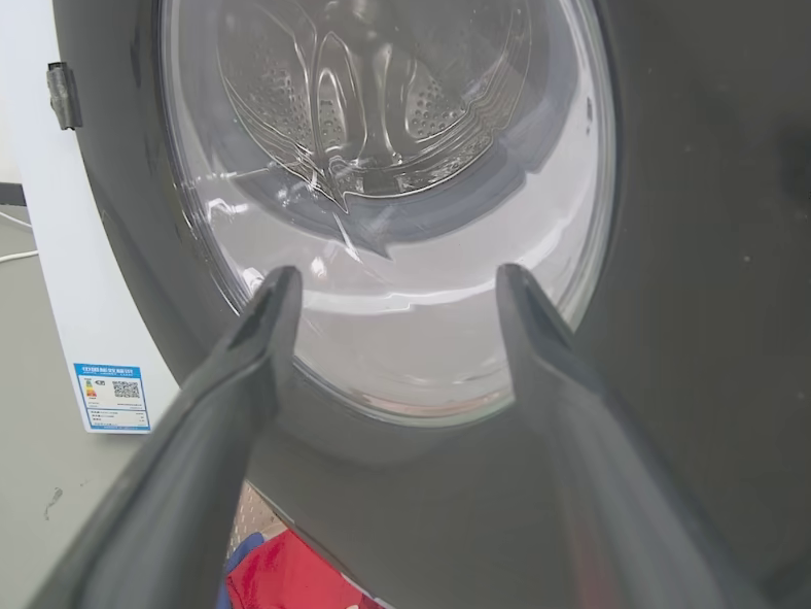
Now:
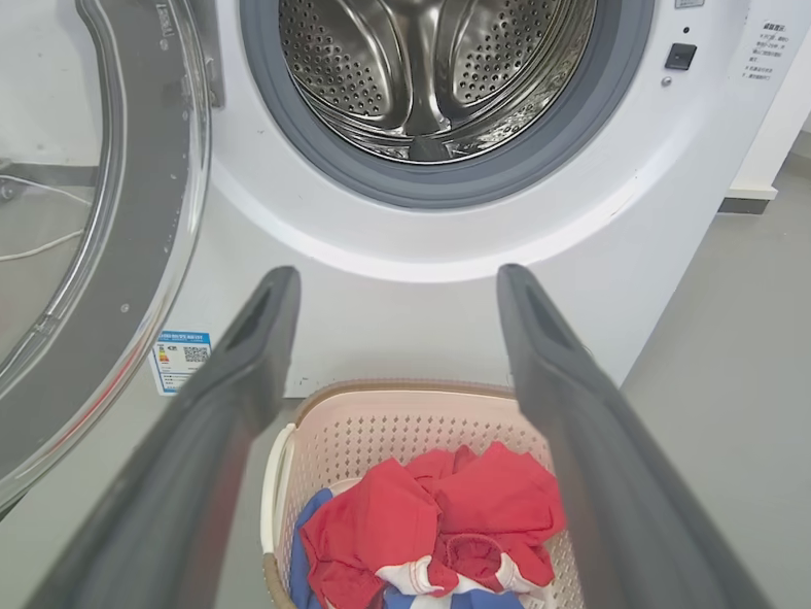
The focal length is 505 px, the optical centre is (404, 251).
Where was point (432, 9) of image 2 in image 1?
[384, 48]
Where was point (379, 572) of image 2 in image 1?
out of view
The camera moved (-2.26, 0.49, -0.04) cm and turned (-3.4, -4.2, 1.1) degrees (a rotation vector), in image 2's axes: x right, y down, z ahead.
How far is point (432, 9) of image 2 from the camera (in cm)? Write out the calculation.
In image 1: (384, 48)
Lens distortion: small
With the camera's turn undone = (384, 48) rotated by (3.4, 4.2, -1.1) degrees = (417, 12)
Parallax in x = 417 - 432 = -15 px
Pixels from centre = 417 - 404 = 13 px
Depth = (focal length × move right - pixels from centre × move ahead) / parallax = (505 × (-2.26) - 13 × (-0.04)) / (-15) = (-1141.3 - (-0.52)) / (-15) = -1140.78 / (-15) = 76.1 cm
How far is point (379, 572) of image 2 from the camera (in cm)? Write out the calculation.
In image 1: out of view, so can't triangulate
Depth ≈ 40.6 cm
